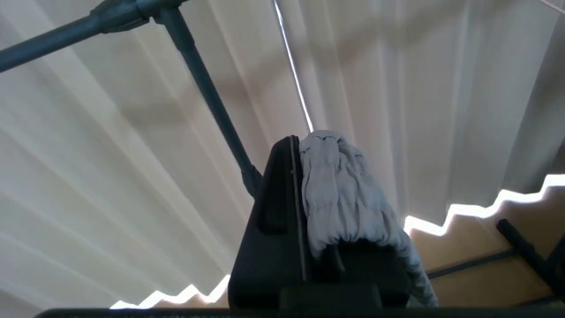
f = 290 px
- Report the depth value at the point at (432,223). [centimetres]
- 110.0 cm
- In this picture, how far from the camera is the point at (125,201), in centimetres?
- 82.9 cm
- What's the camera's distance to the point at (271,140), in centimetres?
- 78.7 cm
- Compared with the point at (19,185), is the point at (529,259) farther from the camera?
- Yep
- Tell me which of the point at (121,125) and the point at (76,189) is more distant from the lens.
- The point at (76,189)
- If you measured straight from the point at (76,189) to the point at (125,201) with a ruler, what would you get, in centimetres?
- 12.4 cm
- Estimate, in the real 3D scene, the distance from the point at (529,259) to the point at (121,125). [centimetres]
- 127.7 cm
